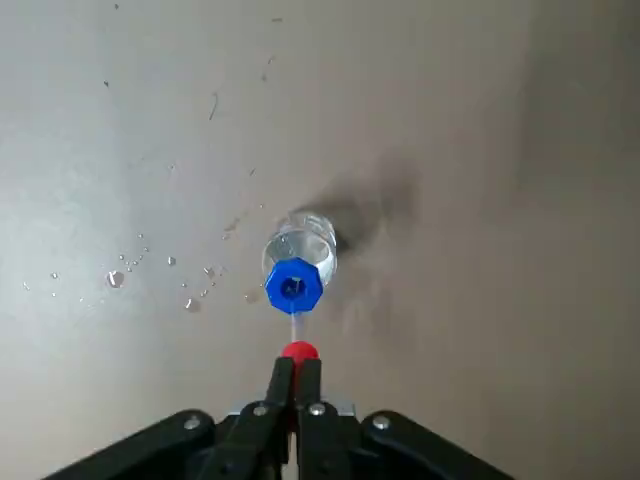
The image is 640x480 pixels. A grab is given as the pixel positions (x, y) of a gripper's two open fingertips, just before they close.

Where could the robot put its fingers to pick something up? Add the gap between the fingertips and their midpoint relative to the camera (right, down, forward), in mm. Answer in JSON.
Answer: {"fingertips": [[248, 277], [347, 256]], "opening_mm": 71, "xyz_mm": [-16, 18, 269]}

